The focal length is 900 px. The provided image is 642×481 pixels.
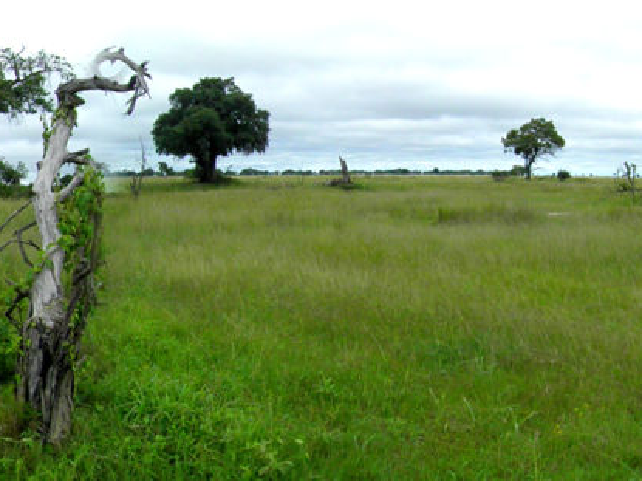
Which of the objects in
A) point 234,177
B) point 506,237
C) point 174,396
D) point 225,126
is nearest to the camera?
point 174,396

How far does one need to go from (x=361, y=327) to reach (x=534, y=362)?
1.59 meters

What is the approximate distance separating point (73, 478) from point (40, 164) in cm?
153

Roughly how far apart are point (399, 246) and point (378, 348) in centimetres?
580

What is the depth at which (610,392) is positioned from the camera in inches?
220

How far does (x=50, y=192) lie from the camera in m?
4.44

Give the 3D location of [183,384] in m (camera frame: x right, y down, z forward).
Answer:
(-0.76, 0.81, 5.16)

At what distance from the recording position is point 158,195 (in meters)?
28.6

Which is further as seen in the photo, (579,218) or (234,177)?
(234,177)

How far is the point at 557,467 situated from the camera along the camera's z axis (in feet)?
14.8

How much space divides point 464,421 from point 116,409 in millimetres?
1941

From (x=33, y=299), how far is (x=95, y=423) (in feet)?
2.30

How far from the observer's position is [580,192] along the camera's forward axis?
32026 millimetres

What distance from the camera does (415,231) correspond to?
593 inches

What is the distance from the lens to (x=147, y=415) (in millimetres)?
4718

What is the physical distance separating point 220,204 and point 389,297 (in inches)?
576

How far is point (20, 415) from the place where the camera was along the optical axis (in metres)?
4.37

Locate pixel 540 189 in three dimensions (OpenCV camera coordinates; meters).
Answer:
(8.77, -2.03, 35.03)

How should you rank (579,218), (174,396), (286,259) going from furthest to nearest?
1. (579,218)
2. (286,259)
3. (174,396)

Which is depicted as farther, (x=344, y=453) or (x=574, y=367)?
(x=574, y=367)

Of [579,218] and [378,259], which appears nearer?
[378,259]

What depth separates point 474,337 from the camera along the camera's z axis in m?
6.87

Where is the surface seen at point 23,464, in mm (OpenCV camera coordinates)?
(-1312, 1004, 4187)
